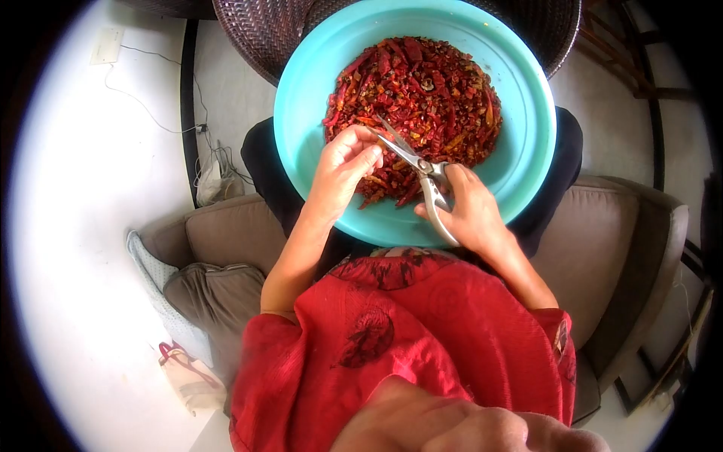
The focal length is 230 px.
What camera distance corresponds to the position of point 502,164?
0.313 meters

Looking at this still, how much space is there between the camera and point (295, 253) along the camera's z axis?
306 mm

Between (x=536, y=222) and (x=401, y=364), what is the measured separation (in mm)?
322

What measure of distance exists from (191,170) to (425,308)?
46.85 inches

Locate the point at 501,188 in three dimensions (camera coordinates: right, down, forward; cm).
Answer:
(21.1, -6.6, 31.5)

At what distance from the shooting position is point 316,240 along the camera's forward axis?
0.967ft

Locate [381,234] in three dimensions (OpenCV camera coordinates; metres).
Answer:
(0.023, 0.006, 0.362)

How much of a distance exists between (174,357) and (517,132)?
1319 mm

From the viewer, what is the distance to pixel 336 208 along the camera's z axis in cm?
27.0

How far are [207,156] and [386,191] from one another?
0.982 m

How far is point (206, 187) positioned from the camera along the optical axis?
764 mm

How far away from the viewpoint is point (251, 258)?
550mm

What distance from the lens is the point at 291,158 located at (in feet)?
0.922

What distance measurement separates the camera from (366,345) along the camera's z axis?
0.219 m

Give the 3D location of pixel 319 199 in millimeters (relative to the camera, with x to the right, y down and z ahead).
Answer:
(-55, -36, 264)

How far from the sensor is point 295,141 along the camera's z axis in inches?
11.03

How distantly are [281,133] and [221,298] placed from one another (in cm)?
54.6

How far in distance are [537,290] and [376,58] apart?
1.373 ft
